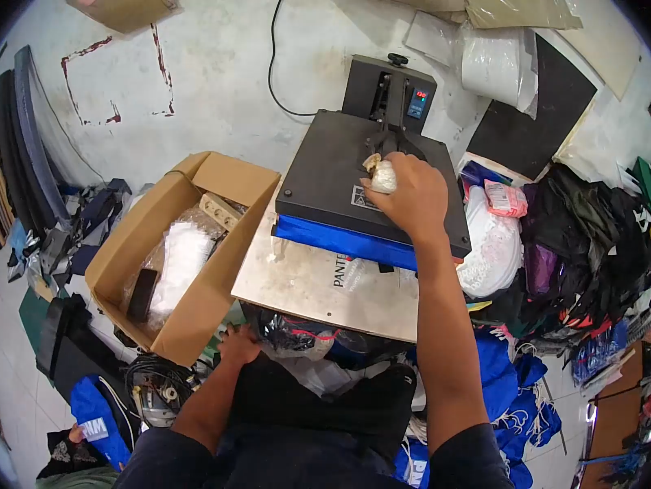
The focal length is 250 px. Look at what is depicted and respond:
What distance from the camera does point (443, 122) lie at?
2.670 ft

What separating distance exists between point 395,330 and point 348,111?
641mm

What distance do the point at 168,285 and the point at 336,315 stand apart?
1.685 ft

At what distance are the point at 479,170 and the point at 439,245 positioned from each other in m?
0.76

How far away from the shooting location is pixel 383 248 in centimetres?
45.5

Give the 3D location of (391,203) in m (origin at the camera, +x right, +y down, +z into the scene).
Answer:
(0.093, -0.058, 0.346)

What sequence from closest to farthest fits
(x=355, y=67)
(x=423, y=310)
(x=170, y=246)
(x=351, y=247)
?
(x=423, y=310) < (x=351, y=247) < (x=355, y=67) < (x=170, y=246)

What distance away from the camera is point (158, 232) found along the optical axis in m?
0.69

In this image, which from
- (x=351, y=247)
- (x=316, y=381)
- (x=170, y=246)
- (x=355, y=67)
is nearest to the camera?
(x=351, y=247)

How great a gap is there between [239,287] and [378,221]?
0.33 m

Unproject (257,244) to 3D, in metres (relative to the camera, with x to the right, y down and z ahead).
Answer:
(-0.162, -0.001, 0.591)

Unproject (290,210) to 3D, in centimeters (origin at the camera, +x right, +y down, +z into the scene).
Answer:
(-6.3, -6.1, 44.3)

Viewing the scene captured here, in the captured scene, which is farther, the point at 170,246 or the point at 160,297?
the point at 170,246

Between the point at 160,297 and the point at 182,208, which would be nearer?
the point at 160,297

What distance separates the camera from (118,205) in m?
1.49

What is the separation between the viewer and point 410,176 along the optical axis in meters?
0.32

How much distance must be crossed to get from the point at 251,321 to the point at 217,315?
12.3 centimetres

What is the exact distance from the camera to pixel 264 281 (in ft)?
1.78

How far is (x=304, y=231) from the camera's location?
17.99 inches

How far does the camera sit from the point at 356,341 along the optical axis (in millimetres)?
764

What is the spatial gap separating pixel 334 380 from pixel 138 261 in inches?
35.66

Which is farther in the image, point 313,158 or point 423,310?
point 313,158

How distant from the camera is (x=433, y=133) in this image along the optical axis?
869 mm
